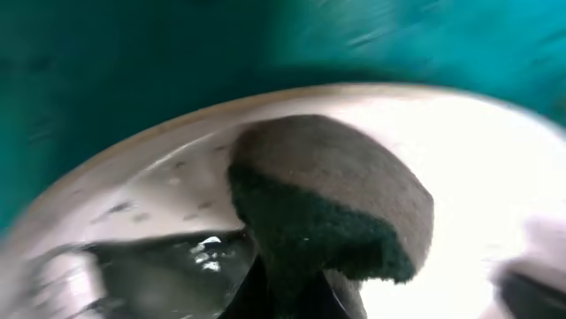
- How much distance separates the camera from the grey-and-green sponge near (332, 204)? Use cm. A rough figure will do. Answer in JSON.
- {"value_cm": 8}
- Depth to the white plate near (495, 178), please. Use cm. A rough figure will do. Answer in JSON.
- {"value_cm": 9}
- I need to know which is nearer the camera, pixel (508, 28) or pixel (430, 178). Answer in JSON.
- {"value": "pixel (508, 28)"}
